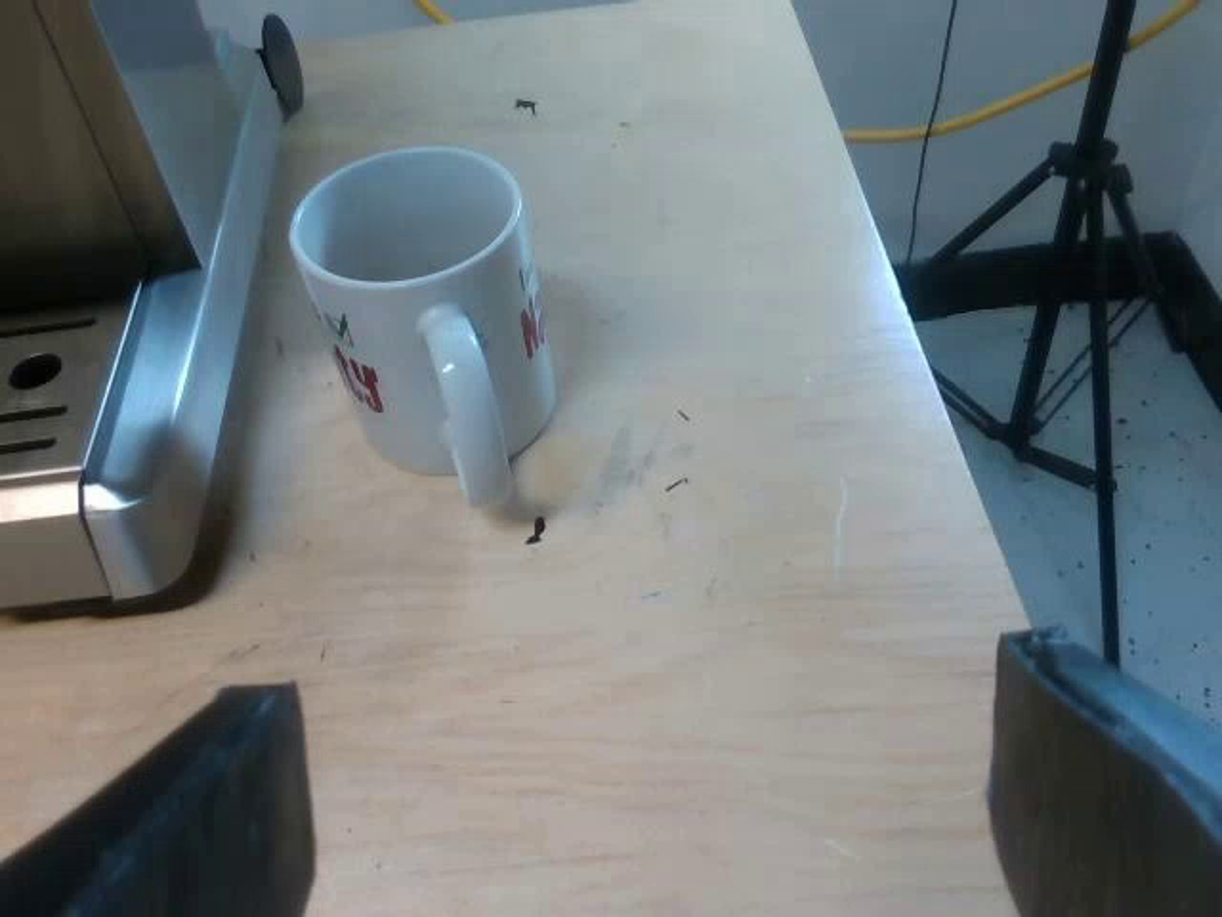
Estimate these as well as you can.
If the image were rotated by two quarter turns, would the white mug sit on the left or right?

right

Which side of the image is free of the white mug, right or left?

right

